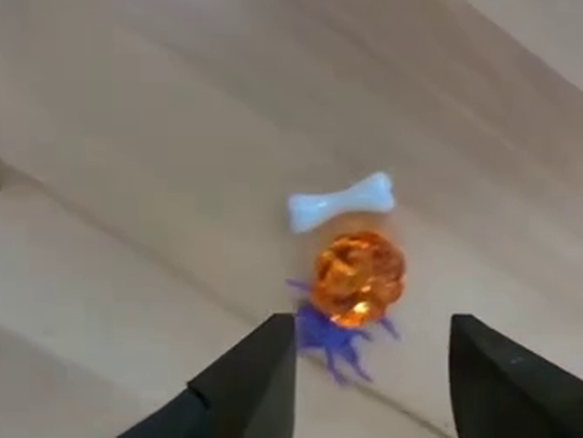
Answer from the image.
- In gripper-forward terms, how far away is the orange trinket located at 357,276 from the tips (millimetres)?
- 26 millimetres forward.
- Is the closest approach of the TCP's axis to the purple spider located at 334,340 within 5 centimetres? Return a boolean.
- True
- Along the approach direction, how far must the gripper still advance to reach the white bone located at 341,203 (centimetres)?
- 3 centimetres or so.
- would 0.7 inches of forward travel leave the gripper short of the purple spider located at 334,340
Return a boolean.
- True
